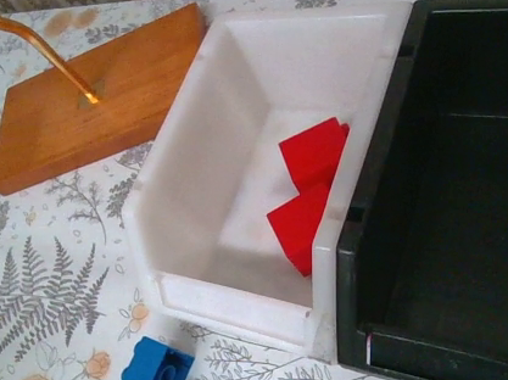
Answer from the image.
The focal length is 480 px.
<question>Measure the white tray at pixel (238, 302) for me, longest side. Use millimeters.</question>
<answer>183</answer>
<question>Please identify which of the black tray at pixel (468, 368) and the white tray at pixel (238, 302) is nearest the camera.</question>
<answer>black tray</answer>
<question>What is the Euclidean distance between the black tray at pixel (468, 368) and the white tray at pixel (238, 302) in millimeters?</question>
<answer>112</answer>
